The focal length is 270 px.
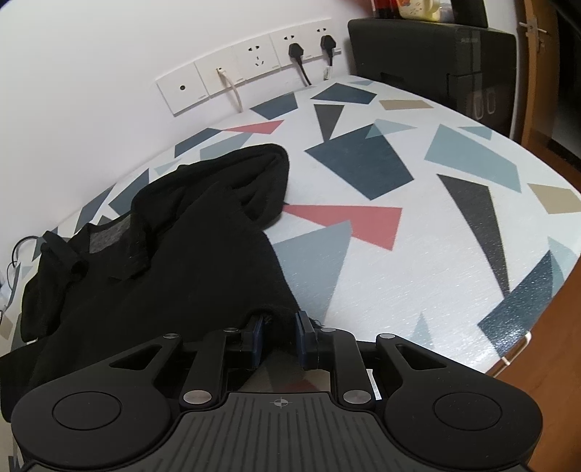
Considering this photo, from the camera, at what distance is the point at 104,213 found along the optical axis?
433 mm

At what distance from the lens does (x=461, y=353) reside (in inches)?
5.40

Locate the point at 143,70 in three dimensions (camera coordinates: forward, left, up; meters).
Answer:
(0.401, 0.266, 0.361)

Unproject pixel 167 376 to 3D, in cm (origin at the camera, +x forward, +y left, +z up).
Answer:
(6.7, 3.1, -3.6)

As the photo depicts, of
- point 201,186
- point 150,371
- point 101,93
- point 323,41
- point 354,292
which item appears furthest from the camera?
point 323,41

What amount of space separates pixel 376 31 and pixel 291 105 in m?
0.248

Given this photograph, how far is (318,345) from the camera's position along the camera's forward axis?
0.295ft

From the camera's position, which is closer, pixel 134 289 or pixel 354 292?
pixel 354 292

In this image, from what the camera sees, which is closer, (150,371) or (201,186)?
(150,371)

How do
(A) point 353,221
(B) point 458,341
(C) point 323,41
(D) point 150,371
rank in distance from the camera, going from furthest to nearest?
(C) point 323,41, (A) point 353,221, (B) point 458,341, (D) point 150,371

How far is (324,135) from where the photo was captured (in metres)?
0.359

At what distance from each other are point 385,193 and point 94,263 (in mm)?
379

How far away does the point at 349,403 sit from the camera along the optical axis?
2.09 inches

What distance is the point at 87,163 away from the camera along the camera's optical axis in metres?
0.470

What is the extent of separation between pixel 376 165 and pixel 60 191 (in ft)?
2.142

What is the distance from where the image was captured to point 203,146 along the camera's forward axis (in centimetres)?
46.2

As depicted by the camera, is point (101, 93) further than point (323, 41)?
No

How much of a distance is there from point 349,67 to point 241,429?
71.8 centimetres

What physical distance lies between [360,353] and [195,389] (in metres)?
0.056

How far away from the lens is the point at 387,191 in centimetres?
25.1

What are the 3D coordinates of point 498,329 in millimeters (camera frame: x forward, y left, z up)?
(134, -154, -54)

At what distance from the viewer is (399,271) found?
19.3 centimetres

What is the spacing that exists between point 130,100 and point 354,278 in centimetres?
53.9
